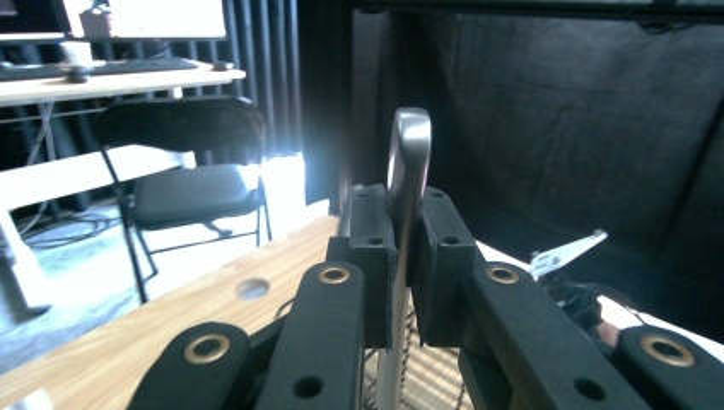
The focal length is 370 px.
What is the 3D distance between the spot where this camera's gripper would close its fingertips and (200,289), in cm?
51.7

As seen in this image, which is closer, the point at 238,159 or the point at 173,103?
the point at 173,103

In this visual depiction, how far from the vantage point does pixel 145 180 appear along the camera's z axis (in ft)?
4.150

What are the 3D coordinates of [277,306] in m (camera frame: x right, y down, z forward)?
(-0.120, 0.143, 0.524)

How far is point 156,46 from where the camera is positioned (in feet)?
5.923

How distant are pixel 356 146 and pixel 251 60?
3.441ft

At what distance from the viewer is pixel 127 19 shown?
1.407 metres

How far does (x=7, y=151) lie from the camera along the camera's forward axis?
155.2 centimetres

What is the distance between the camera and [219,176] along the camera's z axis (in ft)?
4.309

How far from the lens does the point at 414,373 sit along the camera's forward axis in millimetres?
424

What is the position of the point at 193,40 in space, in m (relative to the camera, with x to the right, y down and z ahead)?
(-0.749, -0.737, 1.640)

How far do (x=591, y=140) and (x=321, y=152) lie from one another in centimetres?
100.0

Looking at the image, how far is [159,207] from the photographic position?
3.619 feet

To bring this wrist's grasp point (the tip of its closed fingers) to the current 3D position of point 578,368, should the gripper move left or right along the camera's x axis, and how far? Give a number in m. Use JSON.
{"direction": "right", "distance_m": 0.020}

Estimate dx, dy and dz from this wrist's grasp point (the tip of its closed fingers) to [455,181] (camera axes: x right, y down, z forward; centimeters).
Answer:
(35.8, -10.1, 135.6)

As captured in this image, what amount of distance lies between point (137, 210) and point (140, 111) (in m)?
0.308

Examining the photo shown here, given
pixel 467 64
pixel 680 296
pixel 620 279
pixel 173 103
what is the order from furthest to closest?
pixel 467 64
pixel 620 279
pixel 680 296
pixel 173 103

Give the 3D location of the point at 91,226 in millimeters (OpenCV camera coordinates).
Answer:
(-1336, 102, 1814)

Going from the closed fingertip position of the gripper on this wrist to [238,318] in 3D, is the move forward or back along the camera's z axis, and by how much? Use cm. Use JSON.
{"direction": "forward", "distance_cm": 38.6}

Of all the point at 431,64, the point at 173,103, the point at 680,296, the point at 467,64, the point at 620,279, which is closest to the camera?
the point at 173,103

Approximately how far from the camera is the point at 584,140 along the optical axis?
109.7cm

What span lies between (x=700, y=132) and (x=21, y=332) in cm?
209.3

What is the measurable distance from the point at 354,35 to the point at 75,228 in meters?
1.613

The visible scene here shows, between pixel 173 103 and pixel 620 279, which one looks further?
pixel 620 279

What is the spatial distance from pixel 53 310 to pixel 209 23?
1308 millimetres

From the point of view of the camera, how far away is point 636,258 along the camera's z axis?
1.095 meters

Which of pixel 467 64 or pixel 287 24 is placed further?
pixel 287 24
